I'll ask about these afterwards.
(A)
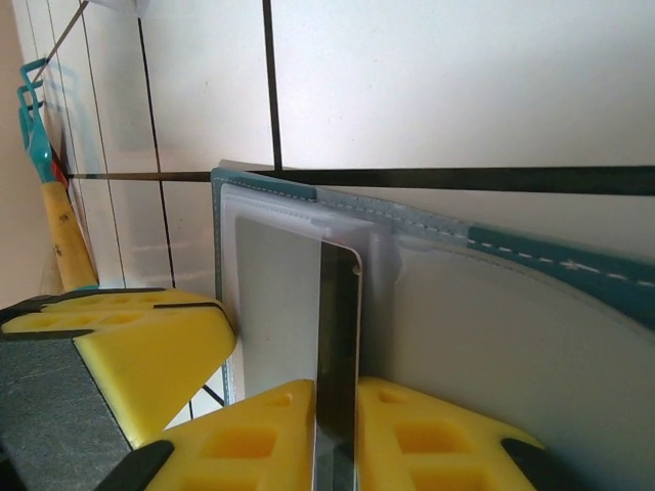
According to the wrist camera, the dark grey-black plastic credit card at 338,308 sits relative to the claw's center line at 0.017 meters up.
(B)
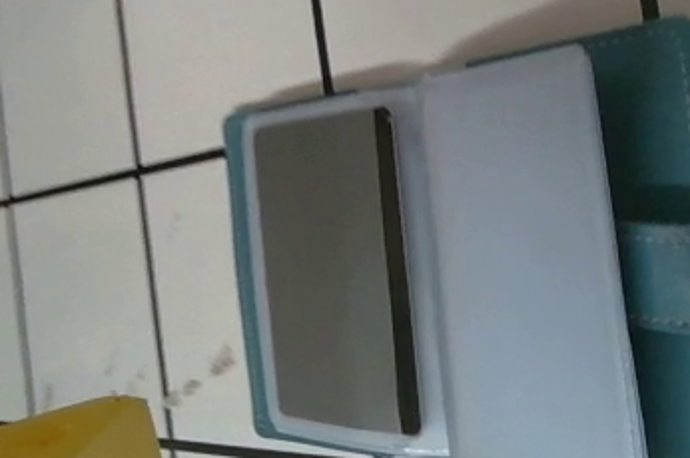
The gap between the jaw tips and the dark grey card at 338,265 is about 0.126 meters.
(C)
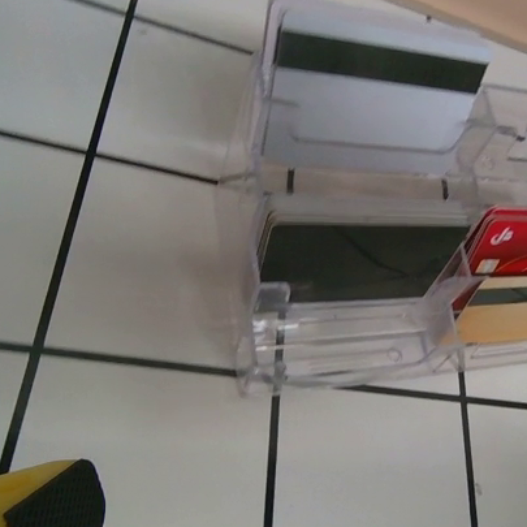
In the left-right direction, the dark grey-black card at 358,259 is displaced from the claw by 0.004 meters right.
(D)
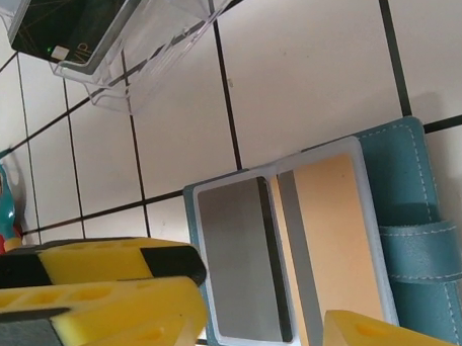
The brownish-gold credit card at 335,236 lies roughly 0.081 meters from the fingertips.
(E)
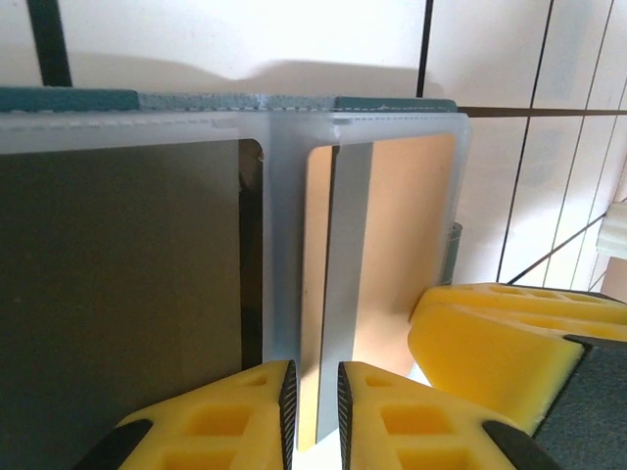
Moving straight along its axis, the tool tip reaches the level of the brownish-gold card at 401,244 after 0.027 meters.
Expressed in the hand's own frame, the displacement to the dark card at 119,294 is 0.031 meters left, 0.038 meters up and 0.019 meters back.
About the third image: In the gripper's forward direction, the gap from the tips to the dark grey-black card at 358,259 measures 0.119 meters.
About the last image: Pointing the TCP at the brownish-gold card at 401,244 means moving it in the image up.
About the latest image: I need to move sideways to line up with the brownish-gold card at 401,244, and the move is 0.023 meters right.
